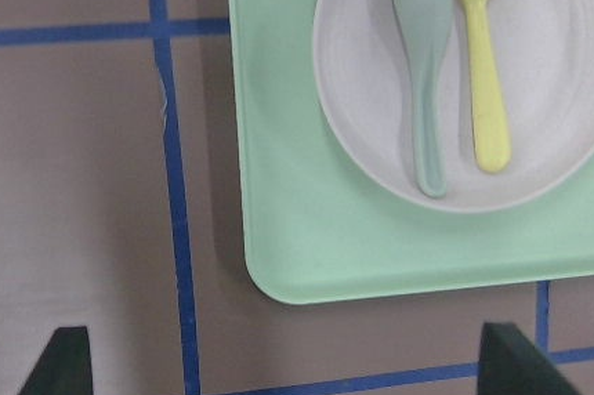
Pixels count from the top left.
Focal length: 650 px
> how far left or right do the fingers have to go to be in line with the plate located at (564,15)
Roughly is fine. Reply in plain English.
That's 0.18 meters to the right.
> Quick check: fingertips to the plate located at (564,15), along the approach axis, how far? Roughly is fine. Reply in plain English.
The plate located at (564,15): 0.26 meters.
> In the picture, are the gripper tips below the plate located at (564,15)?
Yes.
